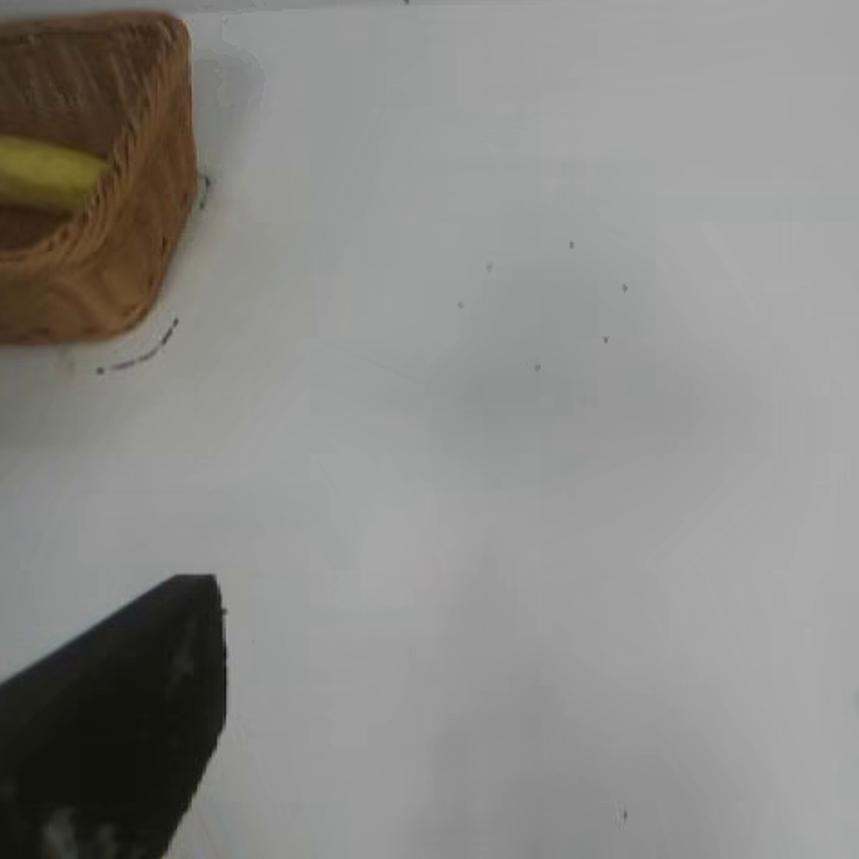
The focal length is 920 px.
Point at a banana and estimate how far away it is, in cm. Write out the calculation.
Pixel: (60, 185)
Opposite edges: (29, 206), (34, 141)
Apparent size = √((34 - 29)² + (206 - 141)²) = 65 px
True size ≈ 3.6 cm
Depth = focal length × true size / apparent size = 920 × 3.6 / 65 = 51.0 cm
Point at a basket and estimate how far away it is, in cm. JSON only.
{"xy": [93, 82], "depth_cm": 52.2}
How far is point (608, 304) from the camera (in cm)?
47.6
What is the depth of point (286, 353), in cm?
47.2
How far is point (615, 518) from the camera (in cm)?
40.2
